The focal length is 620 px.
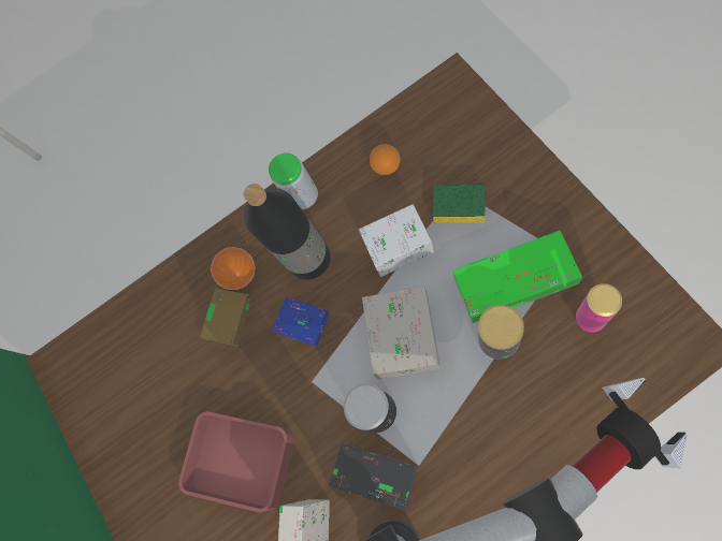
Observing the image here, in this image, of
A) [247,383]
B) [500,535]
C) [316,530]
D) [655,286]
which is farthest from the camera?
[247,383]

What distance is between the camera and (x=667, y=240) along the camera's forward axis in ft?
6.453

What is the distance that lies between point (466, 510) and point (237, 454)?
1.364ft

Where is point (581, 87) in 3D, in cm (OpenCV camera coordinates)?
(79.2, -65.7, 218.4)

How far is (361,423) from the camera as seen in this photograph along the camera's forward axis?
0.991 m

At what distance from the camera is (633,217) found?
2.011 meters

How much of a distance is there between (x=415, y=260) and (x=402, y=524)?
0.464 m

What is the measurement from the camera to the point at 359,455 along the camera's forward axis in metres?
1.010

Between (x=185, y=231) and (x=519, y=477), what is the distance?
5.405ft

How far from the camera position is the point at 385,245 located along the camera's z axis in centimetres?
112.4

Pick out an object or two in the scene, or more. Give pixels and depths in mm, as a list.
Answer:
- box (301, 321): 1150 mm
- can (370, 408): 996 mm
- sponge (459, 203): 1149 mm

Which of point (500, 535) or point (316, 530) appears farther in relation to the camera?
point (316, 530)

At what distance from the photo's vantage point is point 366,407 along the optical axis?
99.7 cm

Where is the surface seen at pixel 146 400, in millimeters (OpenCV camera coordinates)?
(-406, 248, 1188)

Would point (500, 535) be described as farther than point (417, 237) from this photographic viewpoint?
No

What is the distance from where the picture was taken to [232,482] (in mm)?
1109

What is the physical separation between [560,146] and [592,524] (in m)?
1.228

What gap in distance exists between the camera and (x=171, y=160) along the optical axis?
94.86 inches
